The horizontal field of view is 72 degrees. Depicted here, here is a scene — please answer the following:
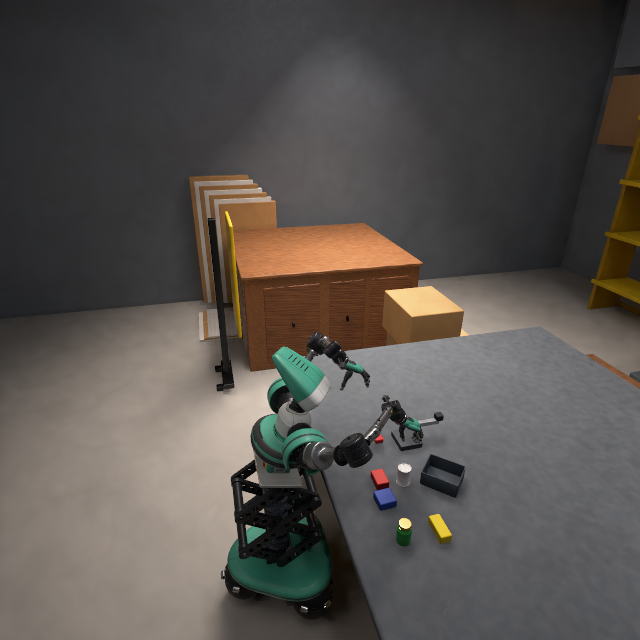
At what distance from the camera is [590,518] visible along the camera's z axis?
1.879 meters

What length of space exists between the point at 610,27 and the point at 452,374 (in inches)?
228.90

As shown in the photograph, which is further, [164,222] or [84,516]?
[164,222]

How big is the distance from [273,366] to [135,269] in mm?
2449

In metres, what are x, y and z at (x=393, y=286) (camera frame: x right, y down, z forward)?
(0.714, -0.325, 4.290)

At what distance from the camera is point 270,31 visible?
4817 mm

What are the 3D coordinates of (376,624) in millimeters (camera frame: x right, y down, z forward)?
(192, 1032, 1497)

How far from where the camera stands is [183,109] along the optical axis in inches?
193.72

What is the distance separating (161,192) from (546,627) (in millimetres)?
5231

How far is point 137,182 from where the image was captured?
5.113m

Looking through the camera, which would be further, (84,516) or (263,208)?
(263,208)

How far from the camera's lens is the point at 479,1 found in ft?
17.110

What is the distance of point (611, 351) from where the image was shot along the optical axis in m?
4.692

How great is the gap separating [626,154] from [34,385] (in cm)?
750.0

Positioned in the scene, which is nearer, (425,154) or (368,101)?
(368,101)

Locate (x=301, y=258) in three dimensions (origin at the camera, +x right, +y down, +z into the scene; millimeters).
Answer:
(-182, -606, 4349)

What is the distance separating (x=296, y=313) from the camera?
13.614 feet

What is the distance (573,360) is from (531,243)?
170.97 inches

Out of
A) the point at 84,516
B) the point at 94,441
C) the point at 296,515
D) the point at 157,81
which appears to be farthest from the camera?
the point at 157,81

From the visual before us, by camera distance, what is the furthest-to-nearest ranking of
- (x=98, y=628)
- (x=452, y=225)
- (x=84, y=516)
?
1. (x=452, y=225)
2. (x=84, y=516)
3. (x=98, y=628)

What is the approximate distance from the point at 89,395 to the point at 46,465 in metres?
0.862

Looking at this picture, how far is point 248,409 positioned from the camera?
12.365 ft

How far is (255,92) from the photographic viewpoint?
5028 millimetres
